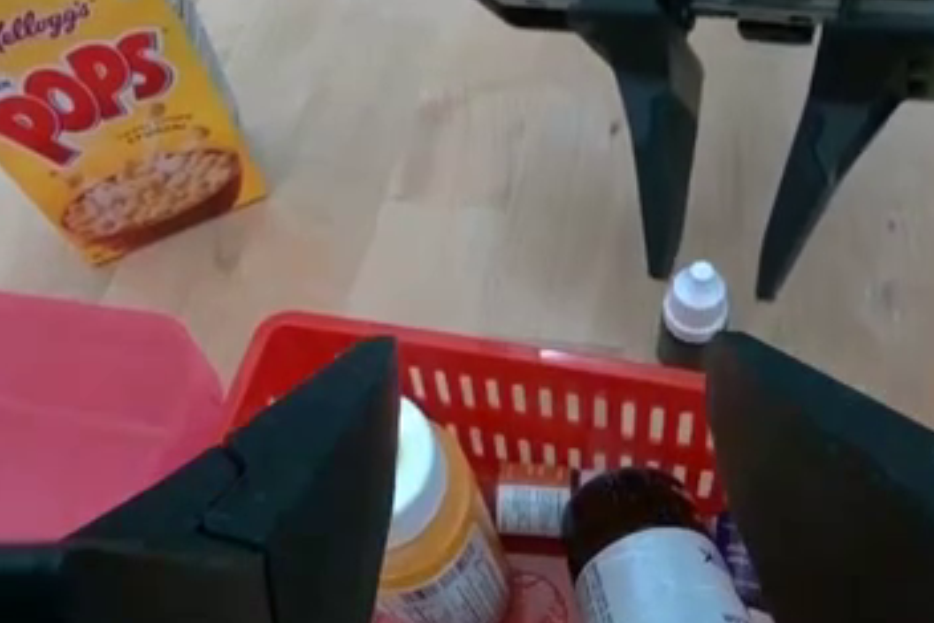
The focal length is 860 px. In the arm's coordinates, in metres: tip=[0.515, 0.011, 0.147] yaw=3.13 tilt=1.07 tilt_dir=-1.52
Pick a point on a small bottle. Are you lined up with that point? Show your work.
Small bottle: pixel (664, 616)
Spot straight below the gripper: (577, 606)
Error right in the image ≈ 0.017 m
Error up in the image ≈ -0.006 m
Image right, in the arm's axes = (cos(yaw), sin(yaw)) = (cos(3.13), sin(3.13)) = (-1.000, 0.012)
Image up, in the arm's axes = (-sin(yaw), cos(yaw)) = (-0.012, -1.000)
Move = error right * image right + error up * image up = 0.017 * (-1.000, 0.012) + (-0.006) * (-0.012, -1.000) = (-0.017, 0.006) m
Goal = tip + move = (0.515, 0.011) + (-0.017, 0.006) = (0.498, 0.017) m
Distance to move = sqrt((-0.017)^2 + 0.006^2) = 0.018 m
Lined up (within 0.02 m)? 0.018 < 0.02, so yes
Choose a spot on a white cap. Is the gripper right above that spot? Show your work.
White cap: pixel (693, 306)
Spot straight below the gripper: (577, 606)
Error right in the image ≈ 0.037 m
Error up in the image ≈ 0.074 m
Image right, in the arm's axes = (cos(yaw), sin(yaw)) = (cos(3.13), sin(3.13)) = (-1.000, 0.012)
Image up, in the arm's axes = (-sin(yaw), cos(yaw)) = (-0.012, -1.000)
Move = error right * image right + error up * image up = 0.037 * (-1.000, 0.012) + 0.074 * (-0.012, -1.000) = (-0.038, -0.074) m
Goal = tip + move = (0.515, 0.011) + (-0.038, -0.074) = (0.477, -0.063) m
Distance to move = sqrt((-0.038)^2 + (-0.074)^2) = 0.083 m
Lined up (within 0.02 m)? 0.083 >= 0.02, so no
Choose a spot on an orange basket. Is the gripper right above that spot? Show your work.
Orange basket: pixel (553, 406)
Spot straight below the gripper: (577, 606)
Error right in the image ≈ -0.003 m
Error up in the image ≈ 0.047 m
Image right, in the arm's axes = (cos(yaw), sin(yaw)) = (cos(3.13), sin(3.13)) = (-1.000, 0.012)
Image up, in the arm's axes = (-sin(yaw), cos(yaw)) = (-0.012, -1.000)
Move = error right * image right + error up * image up = -0.003 * (-1.000, 0.012) + 0.047 * (-0.012, -1.000) = (0.002, -0.047) m
Goal = tip + move = (0.515, 0.011) + (0.002, -0.047) = (0.517, -0.036) m
Distance to move = sqrt(0.002^2 + (-0.047)^2) = 0.047 m
Lined up (within 0.02 m)? 0.047 >= 0.02, so no
